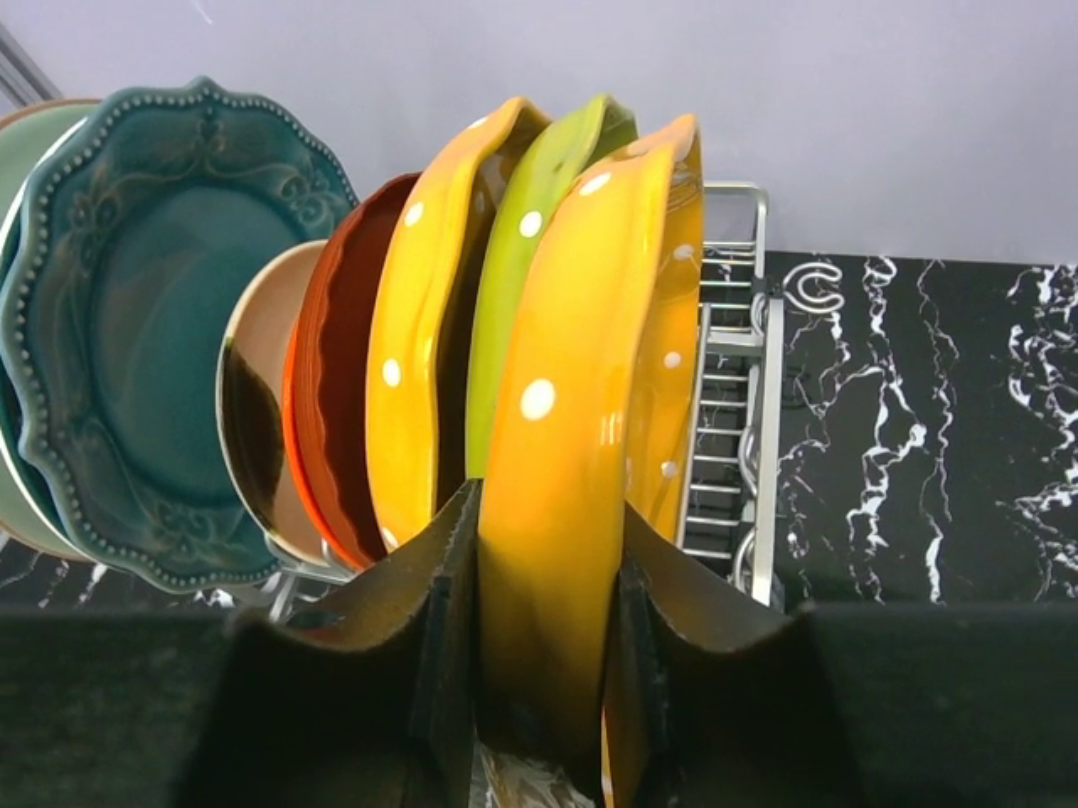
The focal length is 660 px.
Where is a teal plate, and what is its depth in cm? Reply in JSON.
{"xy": [186, 186], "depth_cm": 24.8}
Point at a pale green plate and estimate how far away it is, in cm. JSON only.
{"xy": [600, 127], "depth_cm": 18.2}
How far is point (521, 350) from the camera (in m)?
0.107
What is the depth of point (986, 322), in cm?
54.1
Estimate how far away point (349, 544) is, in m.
0.218
